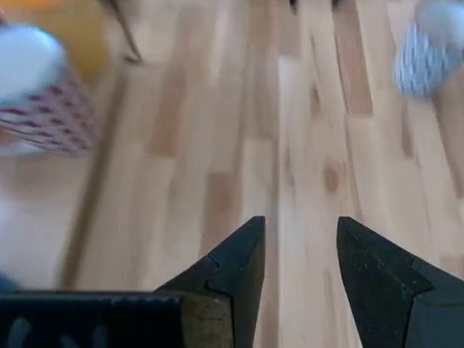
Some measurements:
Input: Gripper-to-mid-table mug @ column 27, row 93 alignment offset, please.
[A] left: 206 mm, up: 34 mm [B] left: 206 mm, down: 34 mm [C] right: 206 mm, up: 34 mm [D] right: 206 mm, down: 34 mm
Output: [A]
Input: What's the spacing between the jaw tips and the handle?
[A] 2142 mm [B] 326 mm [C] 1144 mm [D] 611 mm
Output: [B]
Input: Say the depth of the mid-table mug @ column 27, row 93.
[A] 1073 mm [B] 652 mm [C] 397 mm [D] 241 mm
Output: [D]
